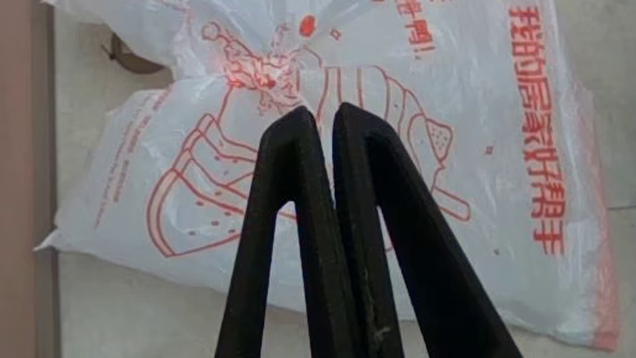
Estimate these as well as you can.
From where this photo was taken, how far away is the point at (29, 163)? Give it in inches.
24.2 in
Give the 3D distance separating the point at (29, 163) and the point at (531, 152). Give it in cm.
40.4 cm
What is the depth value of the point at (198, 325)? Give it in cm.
66.7 cm
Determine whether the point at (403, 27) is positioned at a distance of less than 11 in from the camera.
no
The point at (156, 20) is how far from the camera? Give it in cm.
57.9 cm
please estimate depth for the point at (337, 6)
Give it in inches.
24.1 in
